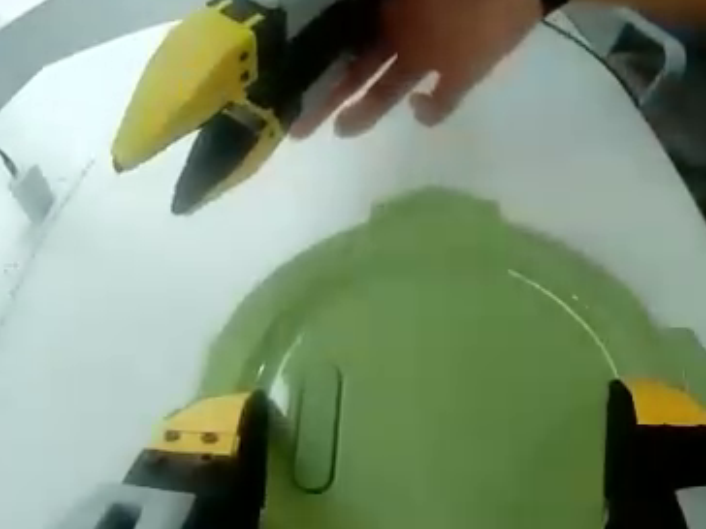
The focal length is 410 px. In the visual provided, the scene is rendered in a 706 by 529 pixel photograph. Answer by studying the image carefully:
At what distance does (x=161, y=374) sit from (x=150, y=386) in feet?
0.04

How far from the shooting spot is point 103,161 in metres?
0.38

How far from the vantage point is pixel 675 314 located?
0.18m

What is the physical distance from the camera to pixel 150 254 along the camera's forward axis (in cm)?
28.2

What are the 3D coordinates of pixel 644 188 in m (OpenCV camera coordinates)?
(0.214, -0.055, 0.244)

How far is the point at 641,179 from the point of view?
25.0 centimetres

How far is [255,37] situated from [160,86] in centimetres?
3.3

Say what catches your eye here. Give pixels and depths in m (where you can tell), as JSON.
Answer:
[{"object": "green lid", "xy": [425, 431]}, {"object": "white tabletop", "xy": [86, 291], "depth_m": 0.272}]

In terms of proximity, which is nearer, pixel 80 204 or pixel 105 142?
pixel 80 204

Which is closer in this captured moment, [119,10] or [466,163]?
[466,163]

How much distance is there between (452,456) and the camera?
125mm

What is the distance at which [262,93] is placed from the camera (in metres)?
0.15

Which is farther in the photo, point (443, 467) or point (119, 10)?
point (119, 10)

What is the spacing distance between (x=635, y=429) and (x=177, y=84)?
6.18 inches

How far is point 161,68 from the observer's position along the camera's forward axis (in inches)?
4.17

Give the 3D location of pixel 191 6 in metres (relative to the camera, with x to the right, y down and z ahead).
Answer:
(-0.559, -0.793, 1.050)

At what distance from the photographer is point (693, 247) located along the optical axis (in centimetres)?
20.6

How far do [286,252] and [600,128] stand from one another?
0.28 metres
